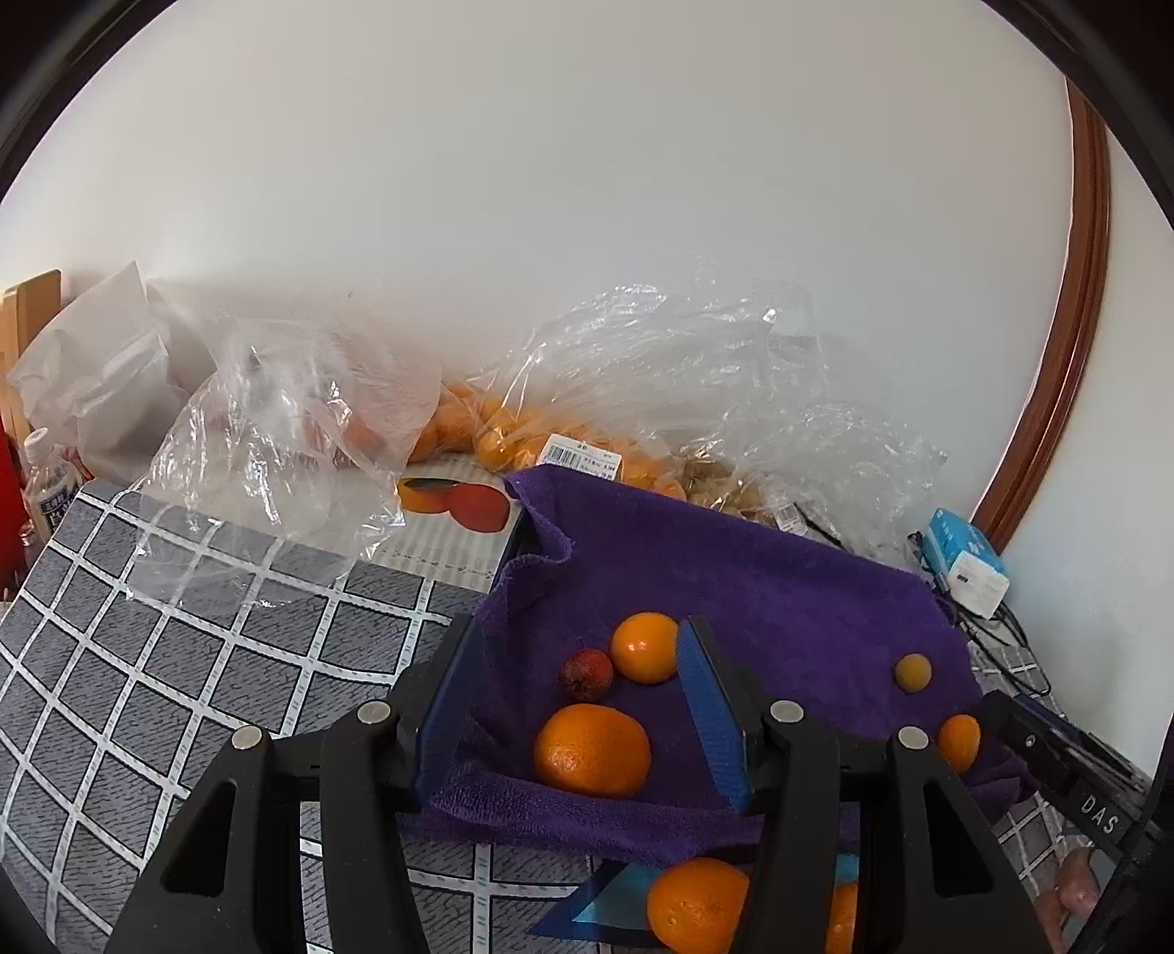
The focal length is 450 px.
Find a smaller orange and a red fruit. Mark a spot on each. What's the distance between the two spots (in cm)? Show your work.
Smaller orange: at (642, 641), depth ≈ 19.3 cm
Red fruit: at (585, 677), depth ≈ 17.8 cm
Gap across the image ≈ 2.8 cm
Depth gap = 19.3 - 17.8 = 1.5 cm
Straight-line distance = √(gap across the image² + depth gap²) = √(2.8² + 1.5²) = 3.2 cm
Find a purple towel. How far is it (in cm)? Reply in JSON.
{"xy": [821, 621], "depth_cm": 27.6}
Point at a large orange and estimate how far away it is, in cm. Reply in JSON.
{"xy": [588, 750], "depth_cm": 13.1}
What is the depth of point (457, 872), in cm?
11.4
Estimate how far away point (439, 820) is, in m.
0.117
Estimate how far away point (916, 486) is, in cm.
34.7
